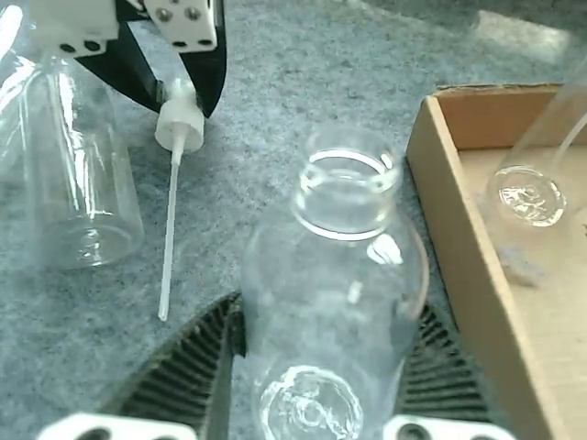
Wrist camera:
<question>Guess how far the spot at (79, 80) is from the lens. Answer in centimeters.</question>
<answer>Depth: 20.4 cm.</answer>
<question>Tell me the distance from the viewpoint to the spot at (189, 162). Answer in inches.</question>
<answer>About 8.4 in.</answer>
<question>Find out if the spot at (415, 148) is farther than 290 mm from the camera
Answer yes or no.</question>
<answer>no</answer>
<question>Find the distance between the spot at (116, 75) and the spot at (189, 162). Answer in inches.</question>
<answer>Looks like 2.0 in.</answer>
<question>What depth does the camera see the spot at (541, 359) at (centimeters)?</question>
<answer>Depth: 17.2 cm.</answer>
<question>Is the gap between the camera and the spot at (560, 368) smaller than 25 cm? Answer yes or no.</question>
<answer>yes</answer>
